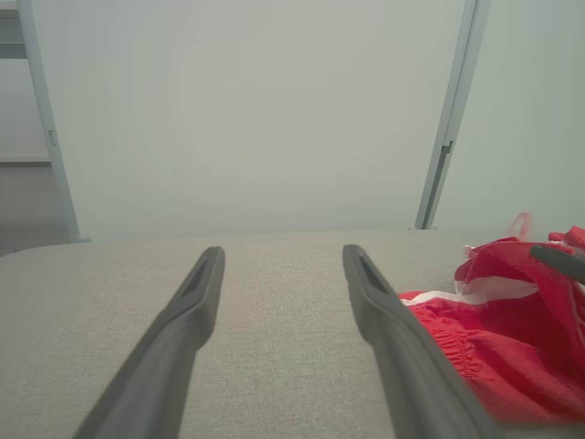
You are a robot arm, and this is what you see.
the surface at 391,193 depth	88.1 cm
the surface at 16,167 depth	226.2 cm
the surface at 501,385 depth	20.9 cm
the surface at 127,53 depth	63.9 cm
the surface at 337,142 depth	79.8 cm
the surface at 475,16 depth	73.8 cm
